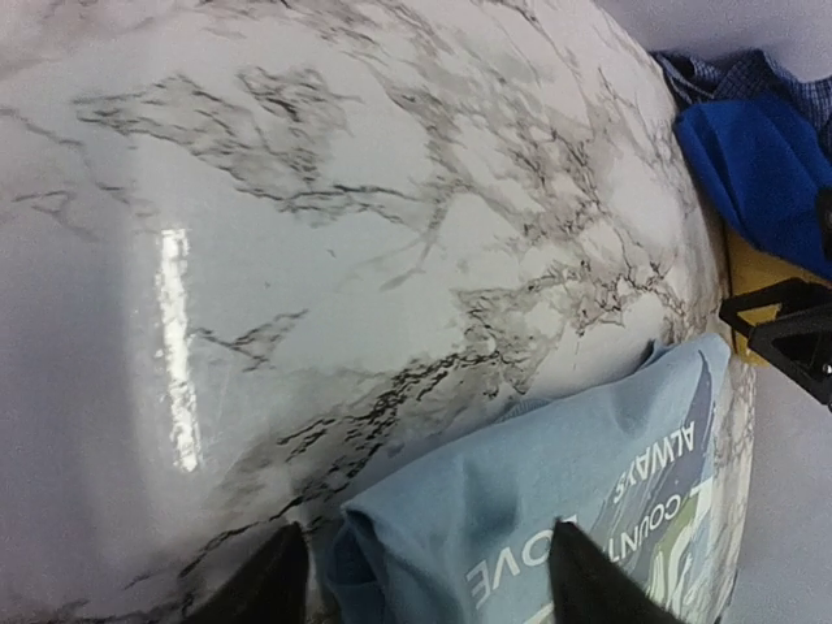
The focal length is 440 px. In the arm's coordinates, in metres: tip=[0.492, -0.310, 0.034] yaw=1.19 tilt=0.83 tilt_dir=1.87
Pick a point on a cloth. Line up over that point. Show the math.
Cloth: pixel (443, 542)
Spot straight below the gripper: (428, 549)
Gap right in the picture ≈ -0.001 m
Gap up in the picture ≈ 0.004 m
Picture right, in the arm's axes = (cos(yaw), sin(yaw)) = (cos(1.19), sin(1.19)) = (0.372, 0.928)
Picture up, in the arm's axes = (-sin(yaw), cos(yaw)) = (-0.928, 0.372)
Move = gap right * picture right + gap up * picture up = -0.001 * (0.372, 0.928) + 0.004 * (-0.928, 0.372) = (-0.004, 0.001) m
Goal = tip + move = (0.492, -0.310) + (-0.004, 0.001) = (0.488, -0.309) m
Length of the move = sqrt((-0.004)^2 + 0.001^2) = 0.004 m
Already lined up (within 0.02 m)? 0.004 < 0.02, so yes
